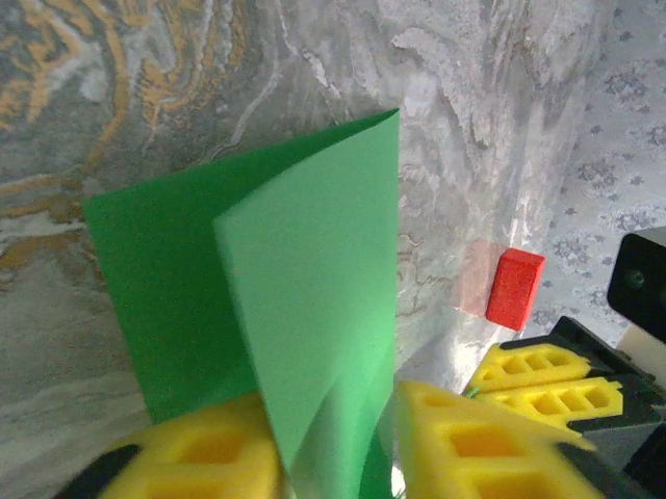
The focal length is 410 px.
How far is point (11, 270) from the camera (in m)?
0.06
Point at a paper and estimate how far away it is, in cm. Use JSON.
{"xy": [209, 278], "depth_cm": 8.0}
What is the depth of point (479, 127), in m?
0.20
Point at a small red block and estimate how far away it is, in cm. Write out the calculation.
Location: (518, 267)
Edges: (504, 325), (524, 251)
Apparent size = √((524 − 504)² + (325 − 251)²) = 77 px
Real size ≈ 6.4 cm
Distance = focal length × real size / apparent size = 410 × 6.4 / 77 = 34.1 cm
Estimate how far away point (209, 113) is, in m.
0.07
